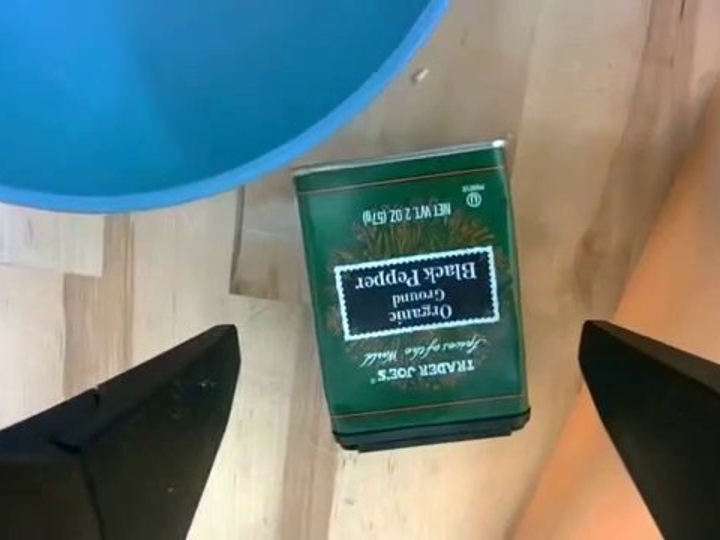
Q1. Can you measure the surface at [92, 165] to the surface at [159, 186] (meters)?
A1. It comes to 0.027 meters.

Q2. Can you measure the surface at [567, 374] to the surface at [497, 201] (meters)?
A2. It comes to 0.075 meters.

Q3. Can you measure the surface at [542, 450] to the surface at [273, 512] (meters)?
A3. It comes to 0.101 meters.

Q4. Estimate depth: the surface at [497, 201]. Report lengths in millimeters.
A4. 133 millimeters, roughly.

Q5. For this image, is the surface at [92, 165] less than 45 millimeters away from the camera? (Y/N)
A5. N

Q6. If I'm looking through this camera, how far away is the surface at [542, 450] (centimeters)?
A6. It's 17.4 centimeters away.

